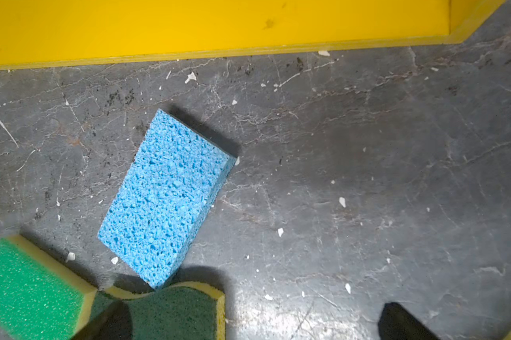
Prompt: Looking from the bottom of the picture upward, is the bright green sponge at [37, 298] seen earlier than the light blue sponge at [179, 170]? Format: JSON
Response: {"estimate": "yes"}

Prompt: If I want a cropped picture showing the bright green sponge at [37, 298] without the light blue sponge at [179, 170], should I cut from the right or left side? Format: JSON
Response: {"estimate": "right"}

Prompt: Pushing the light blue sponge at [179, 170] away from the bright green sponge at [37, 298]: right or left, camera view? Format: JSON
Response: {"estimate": "right"}

